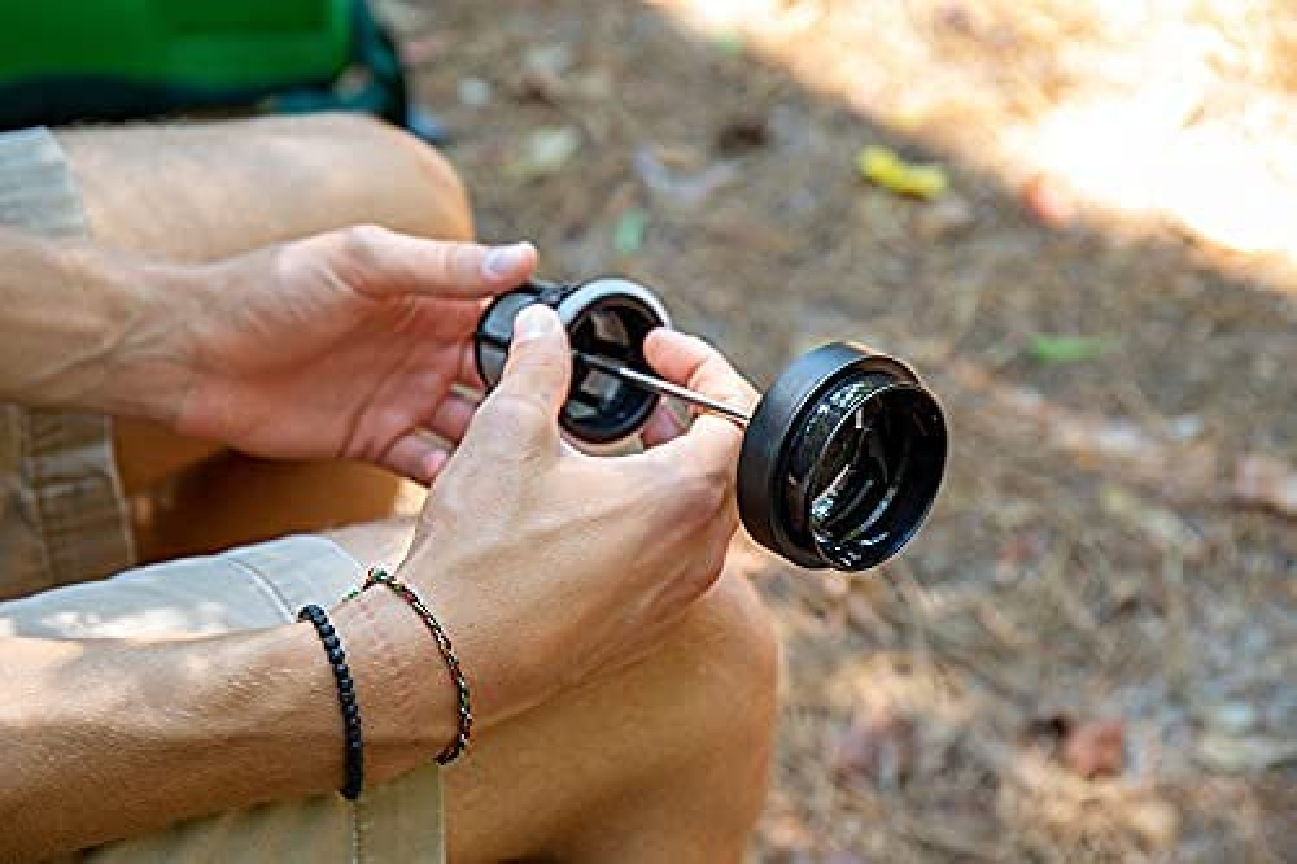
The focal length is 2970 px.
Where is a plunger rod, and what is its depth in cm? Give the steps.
Location: (662, 387)
Opposite edges: (574, 354), (750, 419)
Size in pixels = √((750 - 574)² + (419 - 354)²) = 188 px
Real size ≈ 6.9 cm
Depth = focal length × real size / size in pixels = 2970 × 6.9 / 188 = 109.0 cm
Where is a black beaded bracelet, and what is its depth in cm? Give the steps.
Location: (343, 699)
Opposite edges: (312, 603), (359, 795)
Size in pixels = √((359 - 312)² + (795 - 603)²) = 198 px
Real size ≈ 6.3 cm
Depth = focal length × real size / size in pixels = 2970 × 6.3 / 198 = 94.5 cm
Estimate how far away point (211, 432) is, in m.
1.162
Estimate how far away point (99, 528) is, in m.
1.148
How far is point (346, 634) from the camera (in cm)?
95.1
